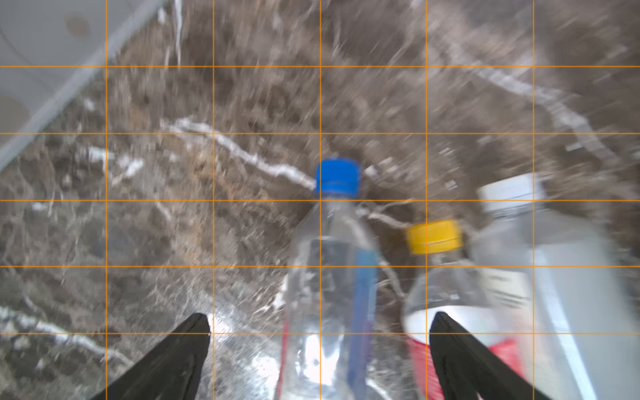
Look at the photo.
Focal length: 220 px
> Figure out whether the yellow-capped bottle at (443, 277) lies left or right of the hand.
right
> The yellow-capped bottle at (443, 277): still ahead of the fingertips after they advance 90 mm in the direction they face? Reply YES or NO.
NO
